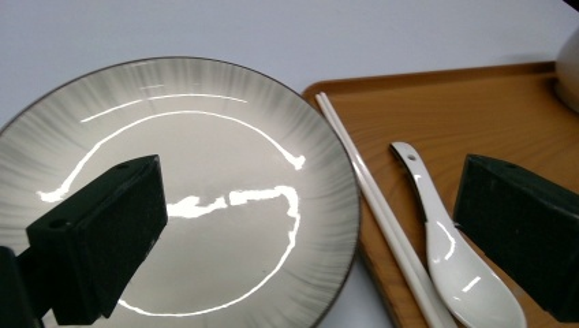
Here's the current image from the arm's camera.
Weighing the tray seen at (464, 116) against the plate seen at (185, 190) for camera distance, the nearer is the plate.
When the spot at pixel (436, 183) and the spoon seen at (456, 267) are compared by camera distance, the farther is the spot at pixel (436, 183).
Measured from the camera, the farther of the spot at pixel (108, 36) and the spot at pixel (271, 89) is the spot at pixel (108, 36).
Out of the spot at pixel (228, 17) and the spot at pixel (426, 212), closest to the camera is the spot at pixel (426, 212).
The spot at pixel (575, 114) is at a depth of 31cm.
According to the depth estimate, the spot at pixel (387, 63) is 29cm from the camera.
